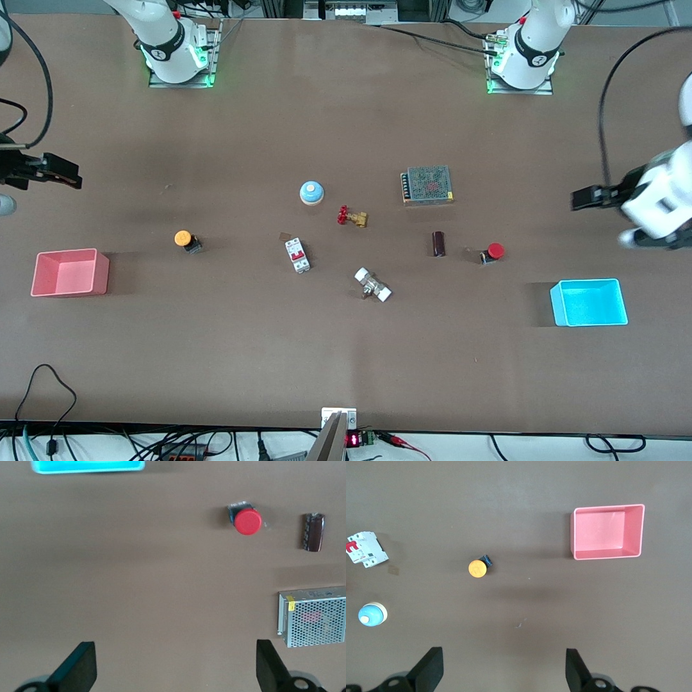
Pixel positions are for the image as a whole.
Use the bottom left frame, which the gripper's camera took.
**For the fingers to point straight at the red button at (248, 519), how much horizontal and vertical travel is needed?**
right: 8.6cm and up: 7.6cm

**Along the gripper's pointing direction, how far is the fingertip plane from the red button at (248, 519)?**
22.8cm

